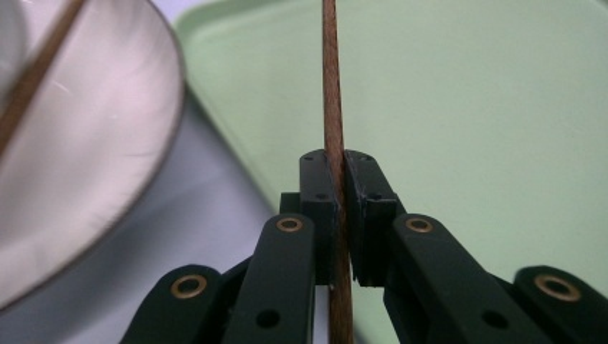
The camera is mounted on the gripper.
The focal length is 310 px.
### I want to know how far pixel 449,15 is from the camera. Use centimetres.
23.3 centimetres

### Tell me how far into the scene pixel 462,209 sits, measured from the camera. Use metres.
0.164 metres

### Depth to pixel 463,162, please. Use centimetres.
17.7 centimetres

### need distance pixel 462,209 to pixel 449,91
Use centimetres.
8.0 centimetres

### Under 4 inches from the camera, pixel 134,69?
nope

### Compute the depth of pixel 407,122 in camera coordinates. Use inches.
7.1 inches

